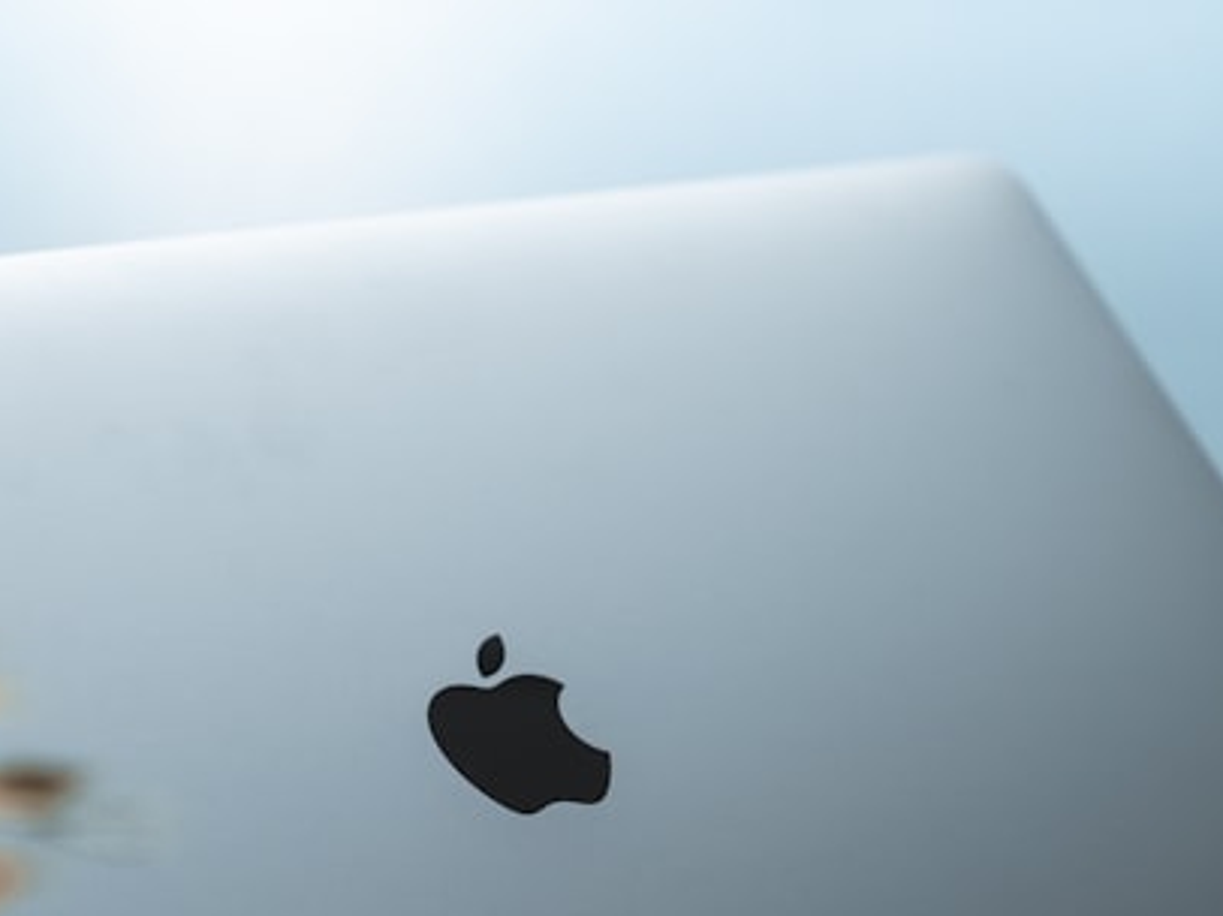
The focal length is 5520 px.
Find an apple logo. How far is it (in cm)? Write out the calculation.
Location: (516, 739)
Opposite edges: (447, 685), (597, 799)
Span in pixels = √((597 − 447)² + (799 − 685)²) = 188 px
Real span ≈ 3.1 cm
Distance = focal length × real span / span in pixels = 5520 × 3.1 / 188 = 91.0 cm
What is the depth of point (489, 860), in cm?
90.0
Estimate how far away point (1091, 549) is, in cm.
99.9
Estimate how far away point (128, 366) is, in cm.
93.6
